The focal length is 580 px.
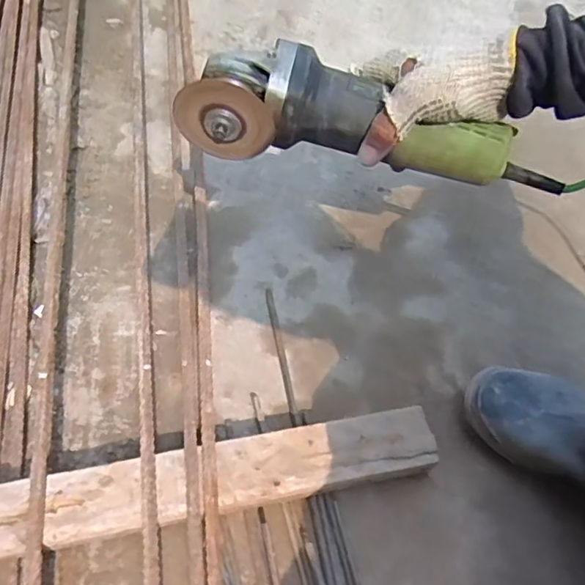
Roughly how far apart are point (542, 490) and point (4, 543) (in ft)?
1.687

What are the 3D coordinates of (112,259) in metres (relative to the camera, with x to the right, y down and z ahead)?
(-0.231, -0.042, 0.742)

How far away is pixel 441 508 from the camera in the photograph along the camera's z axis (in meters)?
0.590

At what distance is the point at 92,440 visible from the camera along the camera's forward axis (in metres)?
0.610

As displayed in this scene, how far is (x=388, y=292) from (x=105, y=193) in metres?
0.416

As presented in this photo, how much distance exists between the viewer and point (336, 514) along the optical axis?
0.580 m

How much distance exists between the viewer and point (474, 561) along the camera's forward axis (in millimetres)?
569

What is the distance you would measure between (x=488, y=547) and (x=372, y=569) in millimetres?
119

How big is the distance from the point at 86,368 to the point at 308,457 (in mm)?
274

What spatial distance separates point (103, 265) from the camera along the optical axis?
735 mm

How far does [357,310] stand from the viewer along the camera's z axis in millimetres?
721

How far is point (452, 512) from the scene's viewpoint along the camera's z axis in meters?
0.588

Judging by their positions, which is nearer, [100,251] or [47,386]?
[47,386]

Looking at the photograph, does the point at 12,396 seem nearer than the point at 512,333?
Yes

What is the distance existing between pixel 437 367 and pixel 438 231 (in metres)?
0.216

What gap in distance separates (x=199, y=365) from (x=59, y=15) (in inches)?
30.55

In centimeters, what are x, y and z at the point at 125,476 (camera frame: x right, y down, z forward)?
(-15.5, 17.0, 53.5)

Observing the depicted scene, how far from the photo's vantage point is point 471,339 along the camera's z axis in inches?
27.67

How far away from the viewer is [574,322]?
0.744 metres

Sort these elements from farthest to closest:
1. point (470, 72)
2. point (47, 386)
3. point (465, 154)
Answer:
point (47, 386), point (465, 154), point (470, 72)

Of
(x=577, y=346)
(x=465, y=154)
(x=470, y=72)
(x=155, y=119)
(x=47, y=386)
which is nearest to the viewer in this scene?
(x=470, y=72)

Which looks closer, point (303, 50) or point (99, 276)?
point (303, 50)

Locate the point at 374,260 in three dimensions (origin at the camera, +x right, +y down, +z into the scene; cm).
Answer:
(11.0, -4.2, 76.8)
